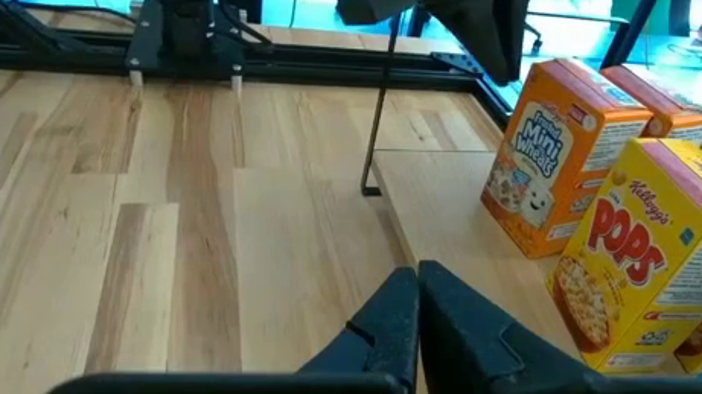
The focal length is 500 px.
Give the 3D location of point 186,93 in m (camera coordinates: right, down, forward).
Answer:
(-0.183, -0.115, 0.556)

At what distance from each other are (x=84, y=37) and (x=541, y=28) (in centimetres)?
336.7

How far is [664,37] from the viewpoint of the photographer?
3648mm

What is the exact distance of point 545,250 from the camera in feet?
1.15

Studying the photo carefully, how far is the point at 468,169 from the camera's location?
0.44m

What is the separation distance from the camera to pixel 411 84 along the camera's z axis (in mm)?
652

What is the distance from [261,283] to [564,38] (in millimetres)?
3542

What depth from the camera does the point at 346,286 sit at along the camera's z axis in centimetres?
37.2

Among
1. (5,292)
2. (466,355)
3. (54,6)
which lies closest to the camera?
(466,355)

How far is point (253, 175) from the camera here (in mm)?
459

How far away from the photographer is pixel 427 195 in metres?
0.40

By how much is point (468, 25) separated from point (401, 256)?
18.7 cm

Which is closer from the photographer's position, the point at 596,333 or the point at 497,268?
the point at 596,333

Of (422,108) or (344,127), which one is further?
(422,108)

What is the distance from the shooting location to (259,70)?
23.64 inches

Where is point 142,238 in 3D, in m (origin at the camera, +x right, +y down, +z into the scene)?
(-0.158, 0.031, 0.380)

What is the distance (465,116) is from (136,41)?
401mm

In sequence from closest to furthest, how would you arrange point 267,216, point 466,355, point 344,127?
point 466,355, point 267,216, point 344,127

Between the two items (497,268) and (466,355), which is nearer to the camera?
(466,355)

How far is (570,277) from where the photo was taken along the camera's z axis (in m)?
0.31

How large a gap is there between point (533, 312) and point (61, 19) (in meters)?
0.67

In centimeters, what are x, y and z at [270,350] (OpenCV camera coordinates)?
(-5.2, 9.9, 32.0)

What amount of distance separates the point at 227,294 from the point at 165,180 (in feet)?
0.46
